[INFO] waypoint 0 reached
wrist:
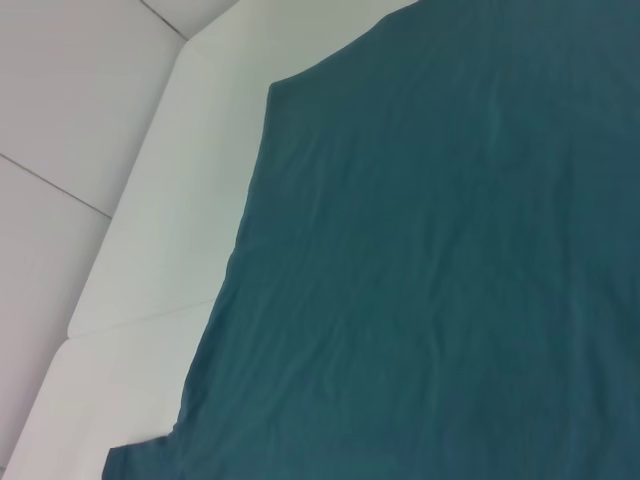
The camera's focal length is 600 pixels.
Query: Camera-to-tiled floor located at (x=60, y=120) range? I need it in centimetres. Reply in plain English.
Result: The image puts the tiled floor located at (x=60, y=120) at a depth of 89.6 cm.
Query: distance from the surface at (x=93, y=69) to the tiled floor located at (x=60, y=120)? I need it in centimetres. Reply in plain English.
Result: Straight-line distance, the surface at (x=93, y=69) to the tiled floor located at (x=60, y=120): 11.0 cm.
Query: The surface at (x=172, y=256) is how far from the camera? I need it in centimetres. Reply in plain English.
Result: The distance between the lens and the surface at (x=172, y=256) is 71.2 cm.
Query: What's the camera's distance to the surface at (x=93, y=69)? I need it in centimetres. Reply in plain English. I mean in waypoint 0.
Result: The camera is separated from the surface at (x=93, y=69) by 95.2 cm.
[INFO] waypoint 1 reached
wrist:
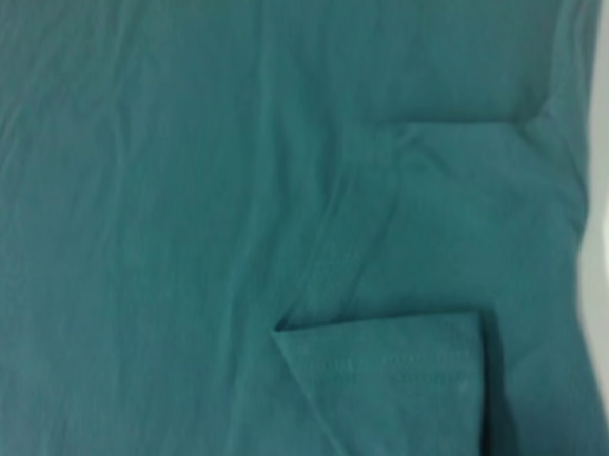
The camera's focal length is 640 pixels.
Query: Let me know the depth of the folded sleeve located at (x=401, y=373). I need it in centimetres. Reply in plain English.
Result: The folded sleeve located at (x=401, y=373) is at a depth of 23.2 cm.
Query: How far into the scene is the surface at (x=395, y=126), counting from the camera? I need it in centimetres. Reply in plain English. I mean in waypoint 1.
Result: Seen from the camera, the surface at (x=395, y=126) lies at a depth of 26.3 cm.
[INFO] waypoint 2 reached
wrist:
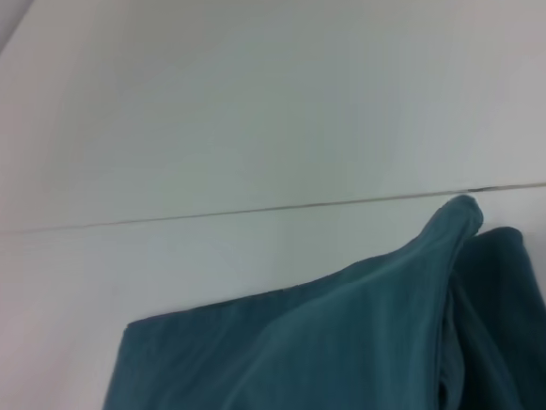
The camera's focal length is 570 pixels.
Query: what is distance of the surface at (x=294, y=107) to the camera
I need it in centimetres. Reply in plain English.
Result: The camera is separated from the surface at (x=294, y=107) by 45.3 cm.
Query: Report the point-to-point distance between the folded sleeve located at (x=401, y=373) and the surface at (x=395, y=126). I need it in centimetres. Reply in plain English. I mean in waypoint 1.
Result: Straight-line distance, the folded sleeve located at (x=401, y=373) to the surface at (x=395, y=126): 9.9 cm.
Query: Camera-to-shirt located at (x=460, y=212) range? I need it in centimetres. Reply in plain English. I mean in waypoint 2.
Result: The scene depth at the shirt located at (x=460, y=212) is 32.2 cm.
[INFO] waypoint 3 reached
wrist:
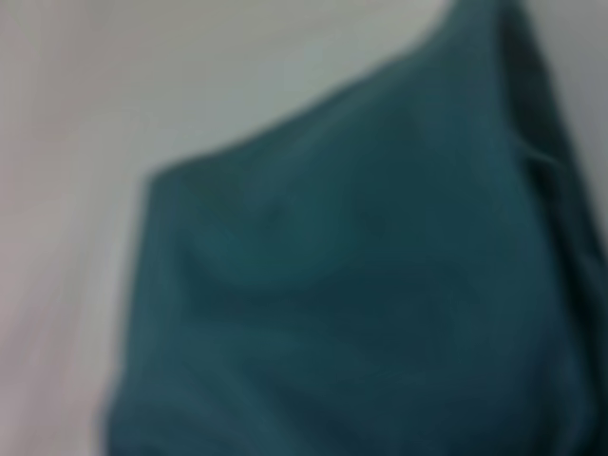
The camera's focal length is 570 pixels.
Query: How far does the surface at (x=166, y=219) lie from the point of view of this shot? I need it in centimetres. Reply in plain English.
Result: The camera sees the surface at (x=166, y=219) at a depth of 38.0 cm.
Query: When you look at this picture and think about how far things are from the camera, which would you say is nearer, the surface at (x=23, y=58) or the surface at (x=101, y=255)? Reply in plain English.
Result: Checking the surface at (x=23, y=58) against the surface at (x=101, y=255), the one with less depth is the surface at (x=101, y=255).
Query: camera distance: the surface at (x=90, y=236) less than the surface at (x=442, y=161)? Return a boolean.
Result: false
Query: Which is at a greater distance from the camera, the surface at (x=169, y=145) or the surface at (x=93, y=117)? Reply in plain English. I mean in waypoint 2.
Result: Ranking the surface at (x=169, y=145) and the surface at (x=93, y=117) by depth, the farther comes out as the surface at (x=93, y=117).
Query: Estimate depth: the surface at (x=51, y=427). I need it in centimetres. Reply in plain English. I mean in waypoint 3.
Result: Looking through the camera, the surface at (x=51, y=427) is about 37.7 cm away.
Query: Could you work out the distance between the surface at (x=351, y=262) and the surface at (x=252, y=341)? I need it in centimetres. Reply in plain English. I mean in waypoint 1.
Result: A string stretched from the surface at (x=351, y=262) to the surface at (x=252, y=341) would measure 5.3 cm.
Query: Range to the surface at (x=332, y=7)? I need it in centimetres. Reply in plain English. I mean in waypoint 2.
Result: The estimated depth of the surface at (x=332, y=7) from the camera is 50.5 cm.
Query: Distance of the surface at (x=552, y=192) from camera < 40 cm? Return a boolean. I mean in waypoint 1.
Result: true
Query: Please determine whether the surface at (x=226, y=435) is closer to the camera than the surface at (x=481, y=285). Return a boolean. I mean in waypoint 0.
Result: false
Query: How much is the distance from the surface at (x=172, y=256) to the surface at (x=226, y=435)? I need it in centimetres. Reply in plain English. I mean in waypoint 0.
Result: The straight-line distance between the surface at (x=172, y=256) and the surface at (x=226, y=435) is 29.0 cm.
